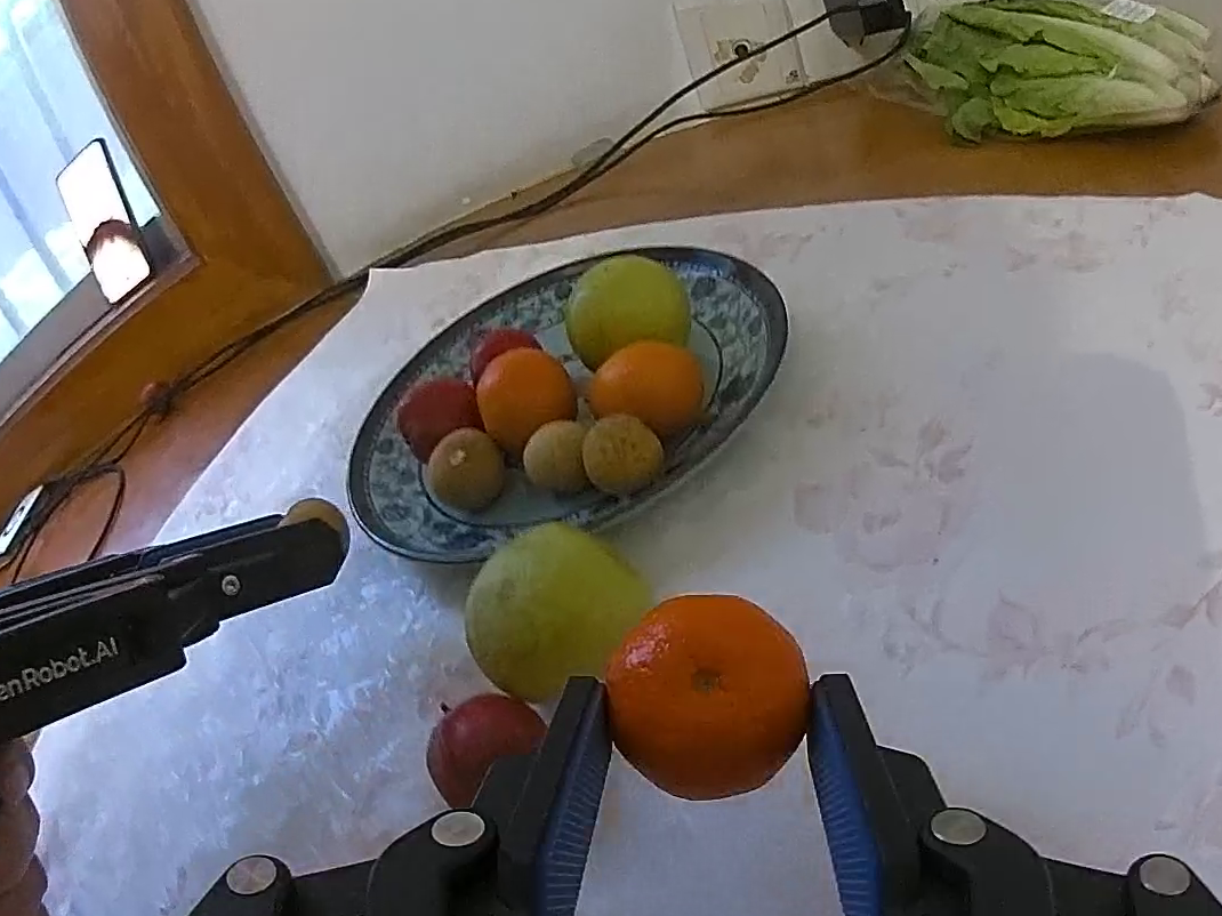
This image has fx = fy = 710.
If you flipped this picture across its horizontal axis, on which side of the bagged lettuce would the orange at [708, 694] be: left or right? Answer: Left
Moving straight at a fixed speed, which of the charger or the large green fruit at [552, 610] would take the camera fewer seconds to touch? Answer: The large green fruit
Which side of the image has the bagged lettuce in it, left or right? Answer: Right
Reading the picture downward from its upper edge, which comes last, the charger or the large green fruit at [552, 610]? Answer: The large green fruit
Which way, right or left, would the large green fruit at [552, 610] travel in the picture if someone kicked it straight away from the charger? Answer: Left
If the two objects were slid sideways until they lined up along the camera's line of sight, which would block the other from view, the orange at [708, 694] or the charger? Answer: The orange
